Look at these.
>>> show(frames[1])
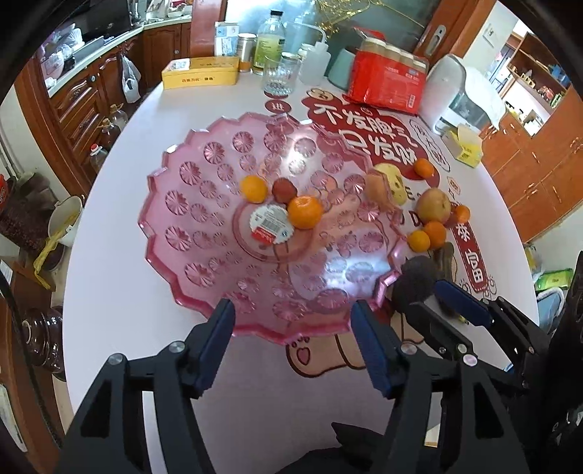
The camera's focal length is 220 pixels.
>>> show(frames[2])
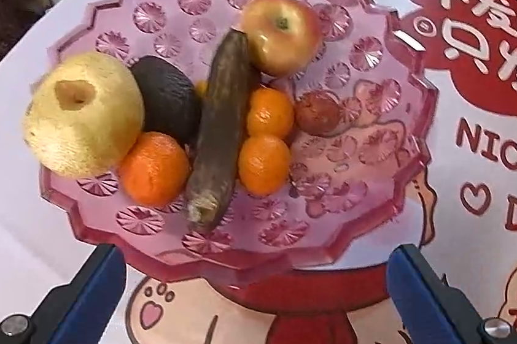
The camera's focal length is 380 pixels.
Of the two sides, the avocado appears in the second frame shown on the left.
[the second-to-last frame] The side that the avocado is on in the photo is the right.
